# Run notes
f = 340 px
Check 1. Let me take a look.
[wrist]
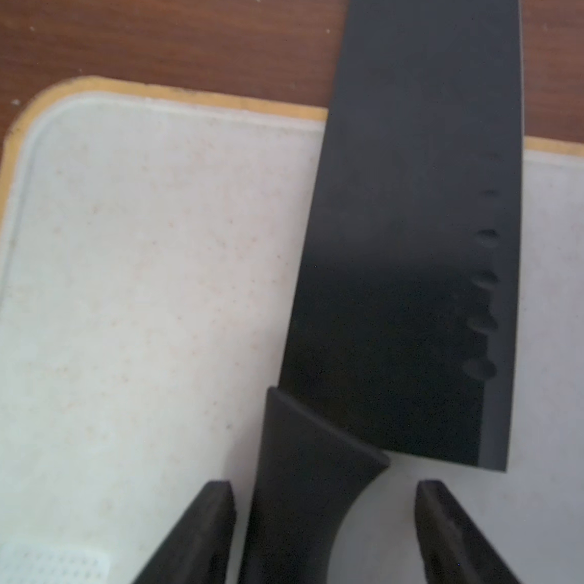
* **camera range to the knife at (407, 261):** 10 centimetres.
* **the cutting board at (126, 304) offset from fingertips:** 6 centimetres left, 4 centimetres up, 3 centimetres forward.
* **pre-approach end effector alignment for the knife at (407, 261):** 3 centimetres right, 5 centimetres up.
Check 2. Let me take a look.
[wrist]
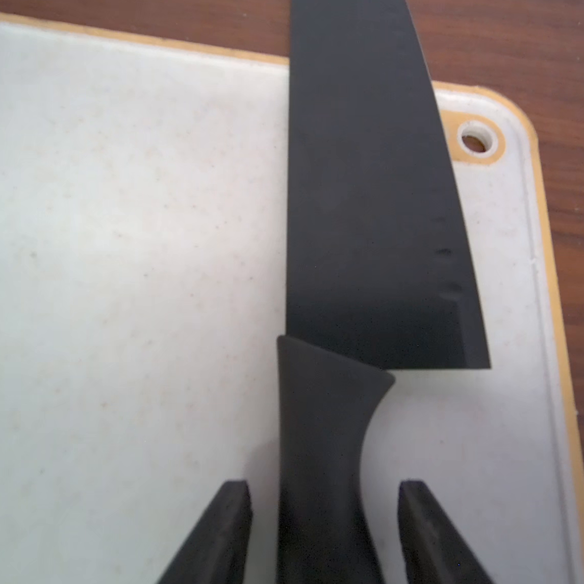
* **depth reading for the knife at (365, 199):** 13 centimetres.
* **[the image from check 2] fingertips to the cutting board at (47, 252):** 9 centimetres left, 5 centimetres up, 5 centimetres forward.
